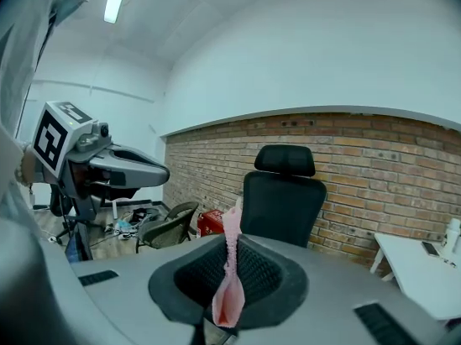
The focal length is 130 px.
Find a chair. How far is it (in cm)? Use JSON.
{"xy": [281, 193], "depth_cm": 87.8}
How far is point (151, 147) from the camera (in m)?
2.719
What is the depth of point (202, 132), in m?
1.853
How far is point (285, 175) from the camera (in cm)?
91.5
